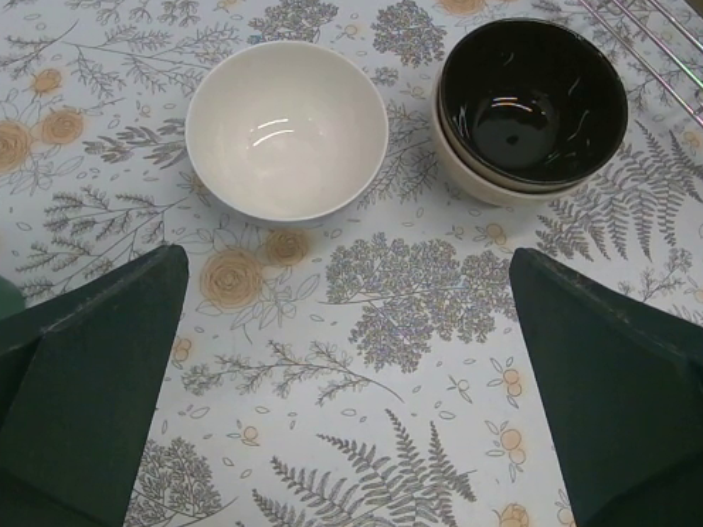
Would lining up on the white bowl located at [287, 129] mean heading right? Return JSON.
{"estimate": false}
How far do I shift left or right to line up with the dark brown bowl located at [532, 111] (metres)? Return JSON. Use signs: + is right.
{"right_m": 0.120}
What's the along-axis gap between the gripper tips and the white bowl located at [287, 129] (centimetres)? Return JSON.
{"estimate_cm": 18.7}
